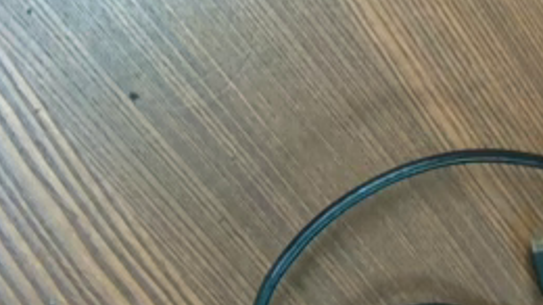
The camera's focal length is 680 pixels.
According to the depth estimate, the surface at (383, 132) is 283 millimeters from the camera.
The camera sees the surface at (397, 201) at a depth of 284 millimeters.
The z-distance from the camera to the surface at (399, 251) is 284 millimeters.
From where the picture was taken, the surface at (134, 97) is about 281 millimeters away.
